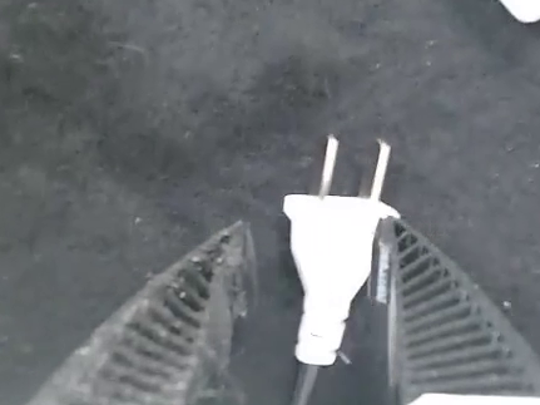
Input: Please give distance of point 153,89 from the white two-prong plug at 330,243.
Output: 2 inches
Input: How distant is point 341,312 from point 24,87?
Output: 4 inches
Input: Between point 70,296 and point 49,181, how far is it?
Output: 1 inch
Input: what is distance of the white two-prong plug at 330,243 to the camera
Output: 5 inches
